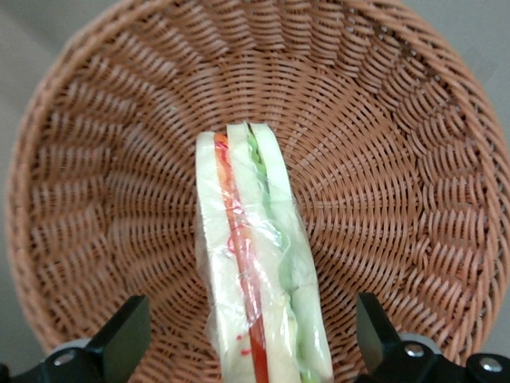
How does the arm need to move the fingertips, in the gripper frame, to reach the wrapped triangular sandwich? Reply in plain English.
Estimate: 3 mm right, 9 mm up and 1 mm back.
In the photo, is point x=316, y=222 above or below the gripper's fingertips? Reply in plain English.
Point x=316, y=222 appears above the gripper's fingertips in the photo.
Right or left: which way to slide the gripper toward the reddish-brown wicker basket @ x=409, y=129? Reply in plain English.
Should be right.
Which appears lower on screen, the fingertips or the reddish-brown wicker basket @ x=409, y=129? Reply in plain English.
The fingertips are lower in the camera image.
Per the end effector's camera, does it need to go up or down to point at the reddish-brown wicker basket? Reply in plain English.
Needs to go up.
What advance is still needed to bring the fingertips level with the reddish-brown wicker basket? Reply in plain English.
About 77 mm.
